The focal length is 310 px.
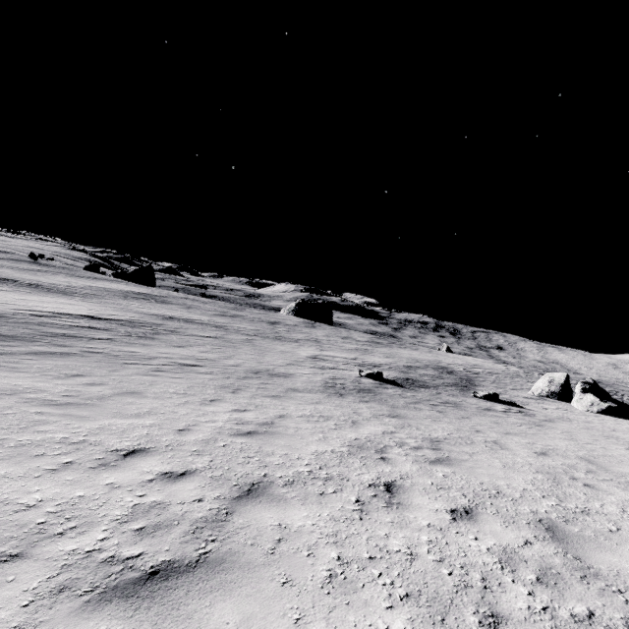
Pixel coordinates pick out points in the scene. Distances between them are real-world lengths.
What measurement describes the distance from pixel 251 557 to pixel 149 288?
7274cm

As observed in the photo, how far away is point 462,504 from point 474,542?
1.03 metres

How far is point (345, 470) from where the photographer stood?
5.49 meters

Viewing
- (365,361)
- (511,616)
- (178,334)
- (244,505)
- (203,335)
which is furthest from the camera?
(365,361)

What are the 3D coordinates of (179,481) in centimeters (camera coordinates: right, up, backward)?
(-187, -231, -436)

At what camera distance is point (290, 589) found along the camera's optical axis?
269 cm

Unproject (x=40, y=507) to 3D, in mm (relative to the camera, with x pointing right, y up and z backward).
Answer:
(-2975, -2099, -3418)

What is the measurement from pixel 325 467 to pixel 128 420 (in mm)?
4267

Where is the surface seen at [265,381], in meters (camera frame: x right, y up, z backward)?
(-2.03, -2.81, -13.15)

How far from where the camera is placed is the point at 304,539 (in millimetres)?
3412

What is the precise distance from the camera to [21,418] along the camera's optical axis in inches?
229

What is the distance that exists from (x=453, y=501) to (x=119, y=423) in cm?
628

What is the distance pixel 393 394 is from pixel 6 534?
14.4m

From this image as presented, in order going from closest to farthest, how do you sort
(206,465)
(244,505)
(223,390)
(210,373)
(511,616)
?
(511,616) → (244,505) → (206,465) → (223,390) → (210,373)

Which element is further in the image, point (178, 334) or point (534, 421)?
point (178, 334)

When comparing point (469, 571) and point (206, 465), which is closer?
point (469, 571)

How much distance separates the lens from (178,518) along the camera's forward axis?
3531 mm

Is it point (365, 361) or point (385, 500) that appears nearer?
point (385, 500)

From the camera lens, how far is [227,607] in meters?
2.44

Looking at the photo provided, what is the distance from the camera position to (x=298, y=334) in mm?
39250

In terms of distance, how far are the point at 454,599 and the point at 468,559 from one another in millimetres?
737

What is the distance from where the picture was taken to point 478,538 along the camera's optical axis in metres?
3.87

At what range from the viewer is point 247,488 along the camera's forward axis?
440 centimetres
